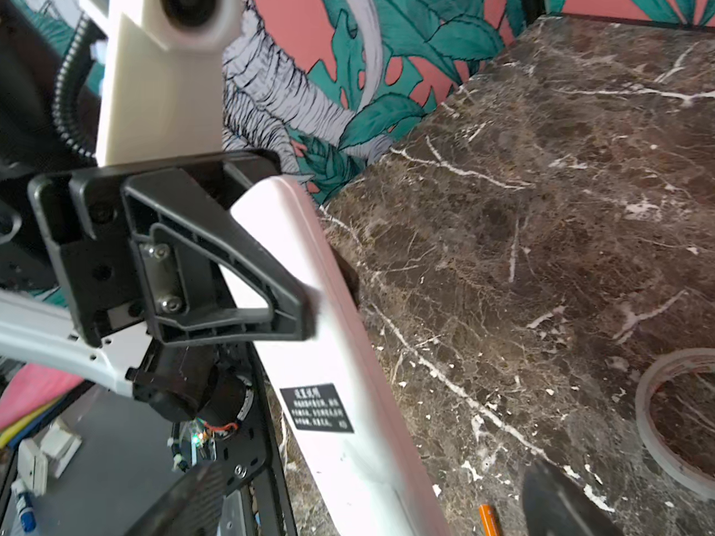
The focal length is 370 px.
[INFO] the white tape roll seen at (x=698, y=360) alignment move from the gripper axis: Right: 24 centimetres, then down: 9 centimetres
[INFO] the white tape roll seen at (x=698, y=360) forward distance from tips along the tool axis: 15 centimetres
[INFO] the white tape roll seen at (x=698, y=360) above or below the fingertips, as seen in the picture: Above
